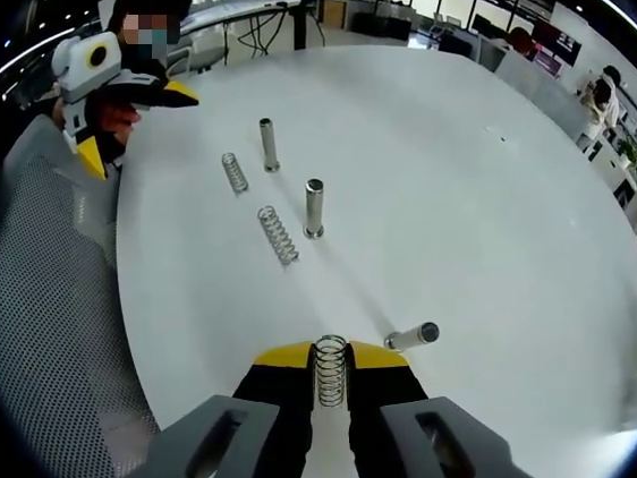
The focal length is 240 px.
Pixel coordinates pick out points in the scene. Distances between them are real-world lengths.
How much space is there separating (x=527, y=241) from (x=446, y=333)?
17.3 centimetres

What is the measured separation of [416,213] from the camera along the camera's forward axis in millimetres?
220

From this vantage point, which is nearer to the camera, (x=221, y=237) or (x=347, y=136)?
(x=221, y=237)

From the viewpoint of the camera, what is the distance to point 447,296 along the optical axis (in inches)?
7.00

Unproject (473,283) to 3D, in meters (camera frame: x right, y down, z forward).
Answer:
(0.140, 0.041, 0.183)

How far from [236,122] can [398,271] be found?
0.914 ft

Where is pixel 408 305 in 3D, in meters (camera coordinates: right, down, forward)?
(0.070, 0.052, 0.174)

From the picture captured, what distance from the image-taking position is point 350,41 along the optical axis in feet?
9.829

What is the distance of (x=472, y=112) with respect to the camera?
1.175 feet

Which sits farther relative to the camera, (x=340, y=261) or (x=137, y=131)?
(x=137, y=131)

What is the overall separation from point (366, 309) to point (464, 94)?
1.788ft

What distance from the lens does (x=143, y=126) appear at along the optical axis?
30.6 centimetres

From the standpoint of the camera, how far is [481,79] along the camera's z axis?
520 millimetres

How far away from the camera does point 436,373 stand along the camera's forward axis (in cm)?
14.6

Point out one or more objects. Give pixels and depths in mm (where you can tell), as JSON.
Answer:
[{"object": "spring", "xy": [331, 389]}, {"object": "end pin", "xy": [412, 335], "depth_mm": 121}]

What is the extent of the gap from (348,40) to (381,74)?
4026mm

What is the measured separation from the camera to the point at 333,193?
0.749 feet

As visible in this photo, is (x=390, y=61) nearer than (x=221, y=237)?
No
